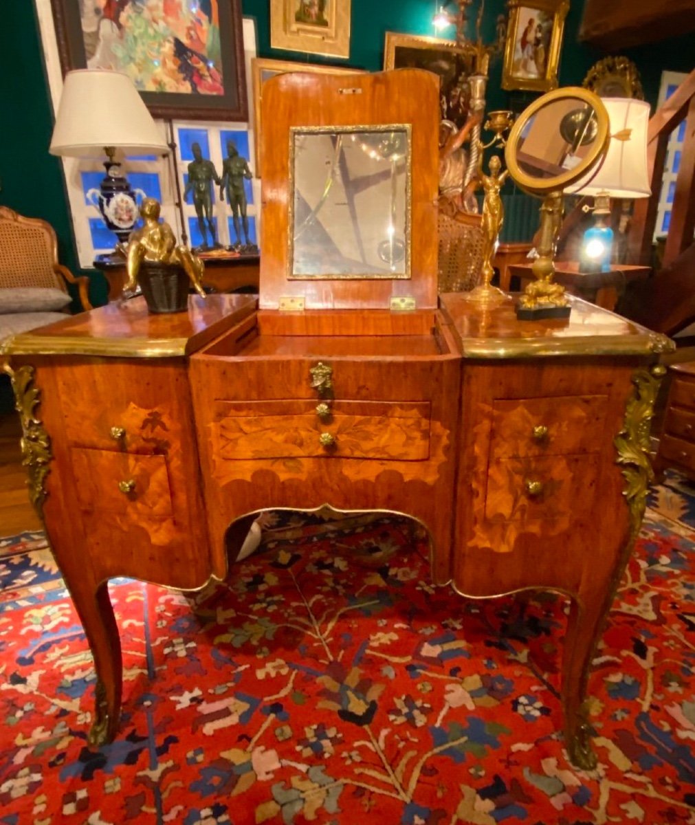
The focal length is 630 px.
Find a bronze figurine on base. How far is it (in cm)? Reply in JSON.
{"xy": [490, 232], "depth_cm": 137.7}
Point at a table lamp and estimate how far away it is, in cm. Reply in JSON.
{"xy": [105, 132], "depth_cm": 230.6}
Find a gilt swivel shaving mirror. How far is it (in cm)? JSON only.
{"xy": [552, 169], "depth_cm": 118.6}
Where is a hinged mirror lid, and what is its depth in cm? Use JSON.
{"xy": [349, 190], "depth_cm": 138.0}
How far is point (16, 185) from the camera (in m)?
3.04
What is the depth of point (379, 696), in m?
1.42
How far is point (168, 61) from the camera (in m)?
2.92
